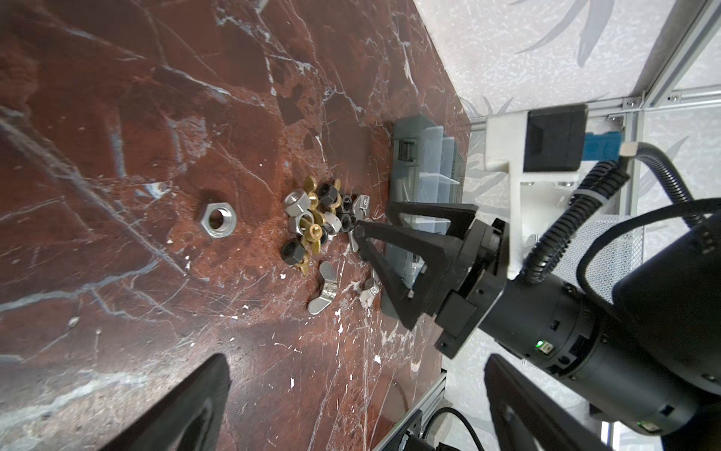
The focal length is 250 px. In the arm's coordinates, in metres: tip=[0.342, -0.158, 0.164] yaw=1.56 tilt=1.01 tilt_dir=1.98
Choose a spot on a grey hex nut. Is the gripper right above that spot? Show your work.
Grey hex nut: pixel (294, 221)
Spot straight below the gripper: (185, 286)
Offset right in the image: about 0.091 m
Offset up in the image: about 0.036 m
Image right, in the arm's axes = (cos(yaw), sin(yaw)) = (cos(1.56), sin(1.56)) = (0.011, 1.000)
Image up, in the arm's axes = (-sin(yaw), cos(yaw)) = (-1.000, 0.011)
Move = offset right * image right + offset up * image up = 0.091 * (0.011, 1.000) + 0.036 * (-1.000, 0.011) = (-0.035, 0.091) m
New position = tip + move = (0.342, -0.158) + (-0.035, 0.091) = (0.307, -0.067) m
Distance to move = sqrt((-0.035)^2 + 0.091^2) = 0.097 m
Lined up (within 0.02 m)? 0.097 >= 0.02, so no
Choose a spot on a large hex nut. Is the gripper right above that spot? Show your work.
Large hex nut: pixel (219, 229)
Spot straight below the gripper: (185, 286)
Offset right in the image: about 0.021 m
Offset up in the image: about 0.036 m
Image right, in the arm's axes = (cos(yaw), sin(yaw)) = (cos(1.56), sin(1.56)) = (0.011, 1.000)
Image up, in the arm's axes = (-sin(yaw), cos(yaw)) = (-1.000, 0.011)
Move = offset right * image right + offset up * image up = 0.021 * (0.011, 1.000) + 0.036 * (-1.000, 0.011) = (-0.036, 0.021) m
New position = tip + move = (0.342, -0.158) + (-0.036, 0.021) = (0.306, -0.137) m
Distance to move = sqrt((-0.036)^2 + 0.021^2) = 0.042 m
Lined up (within 0.02 m)? 0.042 >= 0.02, so no
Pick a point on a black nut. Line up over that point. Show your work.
Black nut: pixel (326, 191)
Spot straight below the gripper: (185, 286)
Offset right in the image: about 0.136 m
Offset up in the image: about 0.062 m
Image right, in the arm's axes = (cos(yaw), sin(yaw)) = (cos(1.56), sin(1.56)) = (0.011, 1.000)
Image up, in the arm's axes = (-sin(yaw), cos(yaw)) = (-1.000, 0.011)
Move = offset right * image right + offset up * image up = 0.136 * (0.011, 1.000) + 0.062 * (-1.000, 0.011) = (-0.061, 0.137) m
New position = tip + move = (0.342, -0.158) + (-0.061, 0.137) = (0.281, -0.021) m
Distance to move = sqrt((-0.061)^2 + 0.137^2) = 0.150 m
Already lined up (within 0.02 m)? 0.150 >= 0.02, so no
